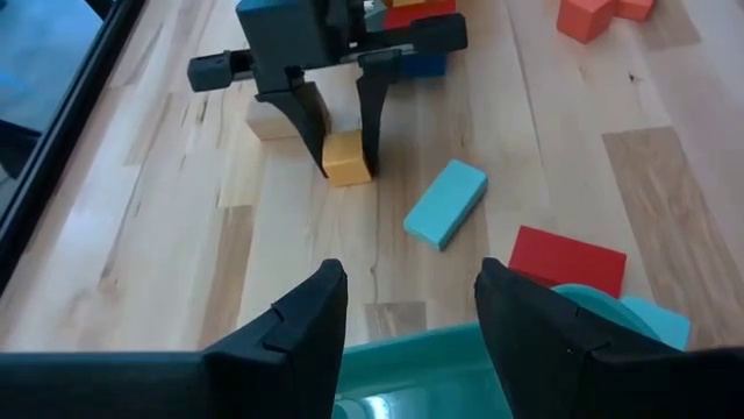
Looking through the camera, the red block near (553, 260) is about 220 millimeters away.
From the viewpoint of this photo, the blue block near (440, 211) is 250 millimeters away.
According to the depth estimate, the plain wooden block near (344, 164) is 270 millimeters from the camera.
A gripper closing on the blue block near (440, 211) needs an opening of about 31 millimeters.
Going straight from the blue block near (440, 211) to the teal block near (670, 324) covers 134 millimeters.
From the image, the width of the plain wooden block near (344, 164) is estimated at 29 millimeters.
